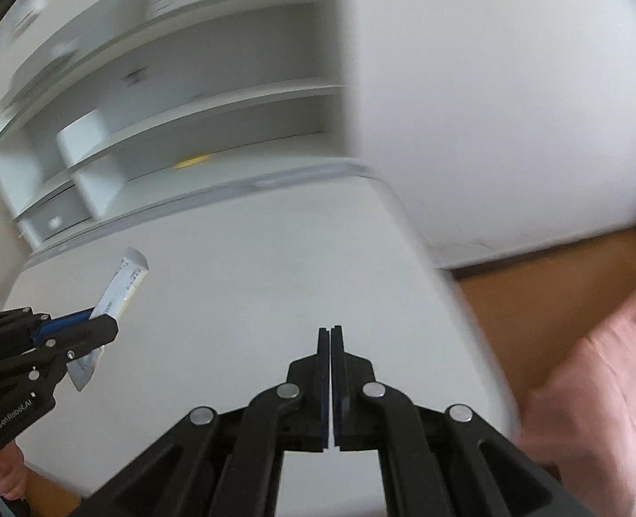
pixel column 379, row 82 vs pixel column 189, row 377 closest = pixel column 189, row 377
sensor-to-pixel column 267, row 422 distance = 6.2 cm
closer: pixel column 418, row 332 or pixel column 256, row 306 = pixel column 418, row 332
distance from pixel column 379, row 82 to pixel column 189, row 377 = 59.9 cm
